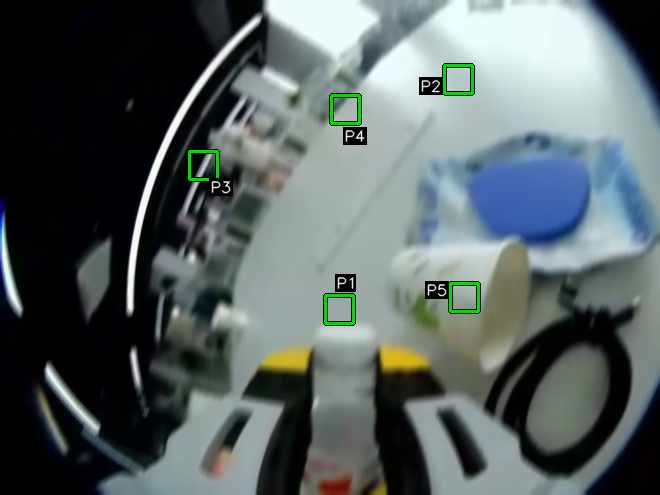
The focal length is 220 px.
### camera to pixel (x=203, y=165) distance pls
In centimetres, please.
Roughly 409.4 centimetres

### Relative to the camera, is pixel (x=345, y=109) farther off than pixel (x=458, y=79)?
Yes

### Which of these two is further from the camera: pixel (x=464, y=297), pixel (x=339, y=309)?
Pixel (x=339, y=309)

